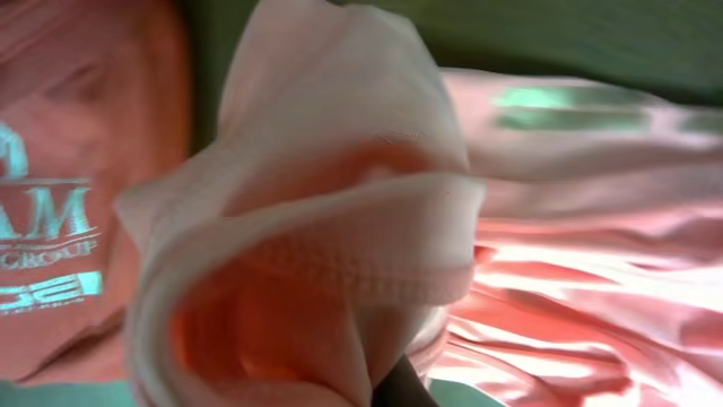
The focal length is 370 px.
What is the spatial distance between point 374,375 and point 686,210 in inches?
5.82

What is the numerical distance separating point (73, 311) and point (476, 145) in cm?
21.4

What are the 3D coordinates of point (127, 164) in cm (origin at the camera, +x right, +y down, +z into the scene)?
(-10.6, -1.8, 16.4)

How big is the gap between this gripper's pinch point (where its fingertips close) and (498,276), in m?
0.09

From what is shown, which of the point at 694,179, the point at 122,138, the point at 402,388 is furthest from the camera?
the point at 122,138

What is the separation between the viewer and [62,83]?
0.14 m

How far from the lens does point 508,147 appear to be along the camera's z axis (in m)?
0.15

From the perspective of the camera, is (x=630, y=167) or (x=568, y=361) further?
(x=568, y=361)

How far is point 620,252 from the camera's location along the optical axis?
0.483 feet

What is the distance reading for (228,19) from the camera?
0.17m

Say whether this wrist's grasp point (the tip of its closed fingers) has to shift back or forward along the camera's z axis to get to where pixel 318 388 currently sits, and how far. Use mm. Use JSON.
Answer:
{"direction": "back", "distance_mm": 34}

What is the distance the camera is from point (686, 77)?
0.517ft

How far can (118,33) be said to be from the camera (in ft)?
0.46

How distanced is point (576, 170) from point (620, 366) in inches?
3.93

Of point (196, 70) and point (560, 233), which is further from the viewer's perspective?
point (196, 70)

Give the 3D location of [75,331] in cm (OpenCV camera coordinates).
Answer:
(-15.1, 6.7, 19.1)

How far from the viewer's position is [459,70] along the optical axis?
164 mm

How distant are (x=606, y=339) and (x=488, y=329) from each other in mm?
52

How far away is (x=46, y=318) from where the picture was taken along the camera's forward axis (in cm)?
18.3

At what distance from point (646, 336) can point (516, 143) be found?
0.350 feet

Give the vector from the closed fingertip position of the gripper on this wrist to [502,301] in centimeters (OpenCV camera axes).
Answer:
(6.7, 1.2, 7.6)

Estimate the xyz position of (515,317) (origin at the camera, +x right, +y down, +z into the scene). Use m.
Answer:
(0.072, 0.053, 0.172)

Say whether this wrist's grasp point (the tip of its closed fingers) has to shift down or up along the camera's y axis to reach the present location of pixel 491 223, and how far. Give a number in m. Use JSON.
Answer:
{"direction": "up", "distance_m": 0.026}

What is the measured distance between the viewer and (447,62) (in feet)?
0.54

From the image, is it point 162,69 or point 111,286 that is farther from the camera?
point 111,286

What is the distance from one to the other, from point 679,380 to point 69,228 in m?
0.29

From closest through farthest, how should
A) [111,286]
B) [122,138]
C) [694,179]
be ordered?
1. [694,179]
2. [122,138]
3. [111,286]
